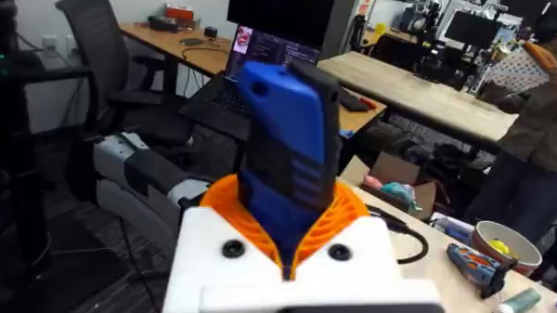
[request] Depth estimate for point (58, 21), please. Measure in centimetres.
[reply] about 182.0 centimetres
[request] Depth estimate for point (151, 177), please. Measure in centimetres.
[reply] about 43.5 centimetres
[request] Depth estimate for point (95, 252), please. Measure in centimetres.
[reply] about 157.6 centimetres
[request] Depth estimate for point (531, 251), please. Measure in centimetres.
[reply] about 83.0 centimetres
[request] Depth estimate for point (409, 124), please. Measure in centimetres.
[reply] about 371.1 centimetres
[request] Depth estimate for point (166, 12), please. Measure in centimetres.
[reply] about 224.2 centimetres
